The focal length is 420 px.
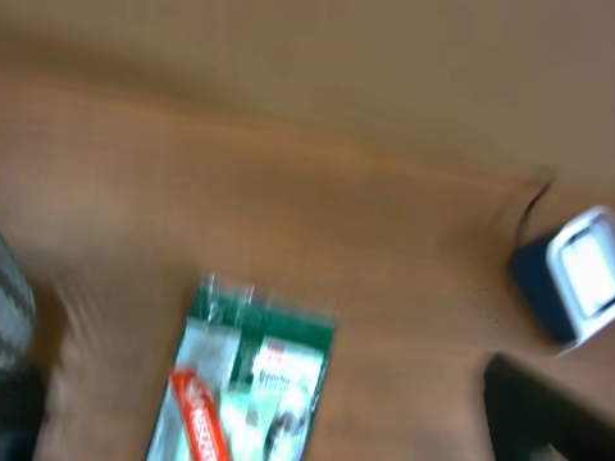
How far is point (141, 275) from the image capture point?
1.297 ft

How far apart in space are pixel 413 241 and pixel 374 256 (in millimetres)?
55

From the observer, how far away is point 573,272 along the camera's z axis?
430mm

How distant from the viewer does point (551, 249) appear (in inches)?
16.82

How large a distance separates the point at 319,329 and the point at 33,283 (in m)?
0.274

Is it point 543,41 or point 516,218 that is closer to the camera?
point 543,41

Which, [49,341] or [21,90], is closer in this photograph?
[49,341]

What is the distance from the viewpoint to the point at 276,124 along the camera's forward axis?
0.513 meters

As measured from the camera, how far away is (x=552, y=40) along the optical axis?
1.274ft

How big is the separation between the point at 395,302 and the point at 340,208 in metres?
0.123

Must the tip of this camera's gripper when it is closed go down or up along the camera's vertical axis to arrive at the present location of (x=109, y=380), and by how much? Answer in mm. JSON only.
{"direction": "down", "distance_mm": 97}

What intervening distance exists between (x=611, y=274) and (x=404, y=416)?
0.262 m

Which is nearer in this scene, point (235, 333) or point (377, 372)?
point (235, 333)

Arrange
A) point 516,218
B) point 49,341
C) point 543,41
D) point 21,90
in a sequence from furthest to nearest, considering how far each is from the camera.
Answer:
point 516,218 → point 21,90 → point 543,41 → point 49,341

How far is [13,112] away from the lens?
1.417 feet

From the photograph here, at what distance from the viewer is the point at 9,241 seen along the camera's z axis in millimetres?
375

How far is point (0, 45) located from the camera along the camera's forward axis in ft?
1.372

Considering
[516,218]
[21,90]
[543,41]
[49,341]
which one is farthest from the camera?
[516,218]

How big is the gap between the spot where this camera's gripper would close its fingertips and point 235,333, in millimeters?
301

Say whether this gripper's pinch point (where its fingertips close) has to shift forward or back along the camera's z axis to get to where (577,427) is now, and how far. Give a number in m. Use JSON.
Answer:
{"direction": "back", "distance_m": 0.029}

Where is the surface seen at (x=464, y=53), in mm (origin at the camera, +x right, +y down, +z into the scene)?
(148, -168, 405)

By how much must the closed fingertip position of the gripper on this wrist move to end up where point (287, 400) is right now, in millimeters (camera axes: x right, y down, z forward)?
(-9, 116, 270)

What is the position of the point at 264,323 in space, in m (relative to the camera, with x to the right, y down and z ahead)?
(-0.042, 0.089, 0.395)

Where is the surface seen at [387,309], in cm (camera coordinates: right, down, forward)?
(8.4, 8.3, 44.8)

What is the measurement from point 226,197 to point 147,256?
0.348 feet

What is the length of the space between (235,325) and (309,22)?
29.0 cm

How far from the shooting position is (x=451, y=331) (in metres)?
0.457
